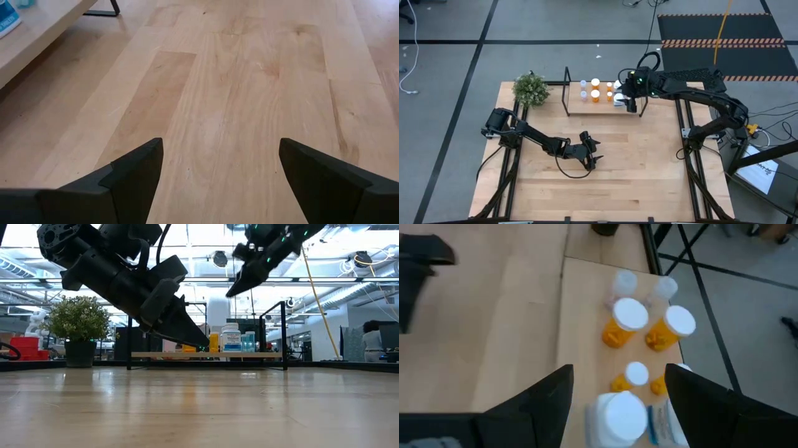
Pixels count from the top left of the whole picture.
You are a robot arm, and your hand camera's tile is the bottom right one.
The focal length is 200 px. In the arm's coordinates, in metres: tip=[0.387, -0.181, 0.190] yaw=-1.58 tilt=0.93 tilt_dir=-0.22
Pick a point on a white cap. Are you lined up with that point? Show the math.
White cap: pixel (618, 411)
Spot straight below the gripper: (566, 423)
Offset right in the image ≈ 0.026 m
Offset up in the image ≈ -0.007 m (measured parallel to the ground, though from here the point appears above the landing spot)
Image right, in the arm's axes = (cos(yaw), sin(yaw)) = (cos(-1.58), sin(-1.58)) = (-0.009, -1.000)
Image up, in the arm's axes = (-sin(yaw), cos(yaw)) = (1.000, -0.009)
Move = offset right × image right + offset up × image up = 0.026 × (-0.009, -1.000) + (-0.007) × (1.000, -0.009) = (-0.007, -0.026) m
Target = tip + move = (0.387, -0.181) + (-0.007, -0.026) = (0.380, -0.207) m
Length of the move = √((-0.007)² + (-0.026)²) = 0.027 m
Lined up (within 0.02 m)? 0.027 ≥ 0.02, so no
